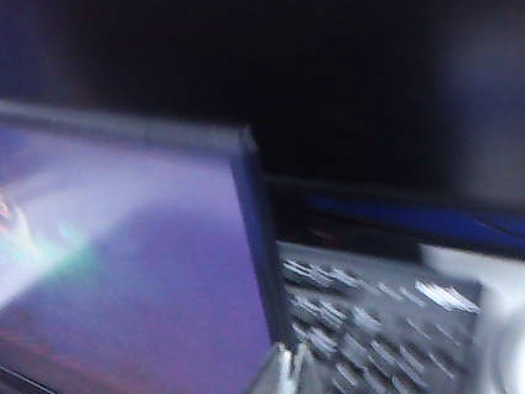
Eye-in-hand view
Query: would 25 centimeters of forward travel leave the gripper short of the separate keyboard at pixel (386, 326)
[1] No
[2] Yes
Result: 1
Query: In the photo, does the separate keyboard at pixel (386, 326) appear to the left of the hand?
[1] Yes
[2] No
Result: 2
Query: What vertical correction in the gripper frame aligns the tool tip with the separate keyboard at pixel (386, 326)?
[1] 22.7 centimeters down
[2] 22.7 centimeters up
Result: 1
